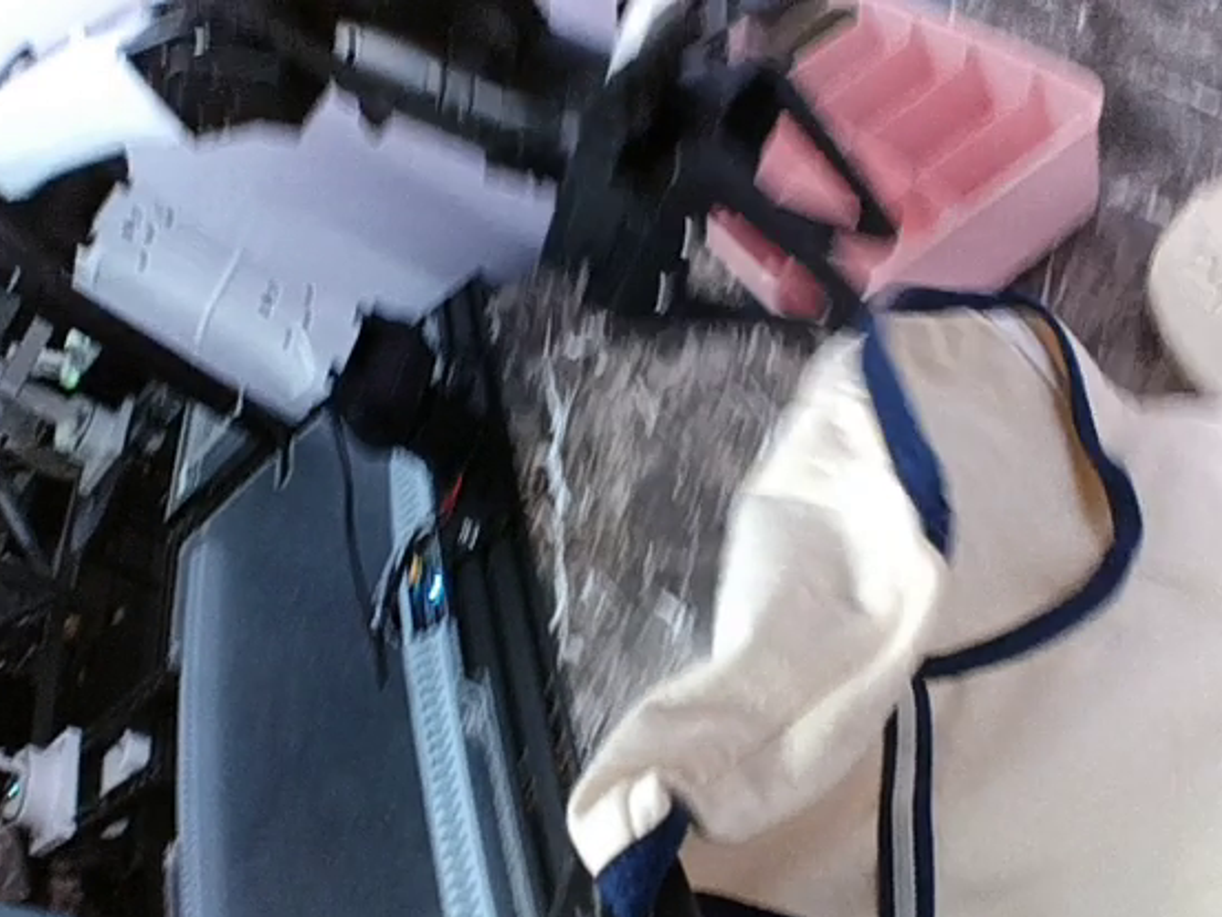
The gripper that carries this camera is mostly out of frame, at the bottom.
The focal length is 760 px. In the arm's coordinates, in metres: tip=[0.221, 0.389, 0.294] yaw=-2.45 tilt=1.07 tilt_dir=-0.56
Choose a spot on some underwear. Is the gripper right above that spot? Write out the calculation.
Underwear: at (1035, 663)
Going straight down, the gripper lands at: (915, 910)
Offset right in the image ≈ 0.066 m
Offset up in the image ≈ 0.092 m
Image right, in the arm's axes = (cos(yaw), sin(yaw)) = (cos(-2.45), sin(-2.45)) = (-0.770, -0.638)
Image up, in the arm's axes = (-sin(yaw), cos(yaw)) = (0.638, -0.770)
Move = offset right · image right + offset up · image up = 0.066 · (-0.770, -0.638) + 0.092 · (0.638, -0.770) = (0.008, -0.113) m
New position = tip + move = (0.221, 0.389) + (0.008, -0.113) = (0.229, 0.276) m
Length of the move = √(0.008² + (-0.113)²) = 0.113 m
Lined up (within 0.02 m)? 0.113 ≥ 0.02, so no
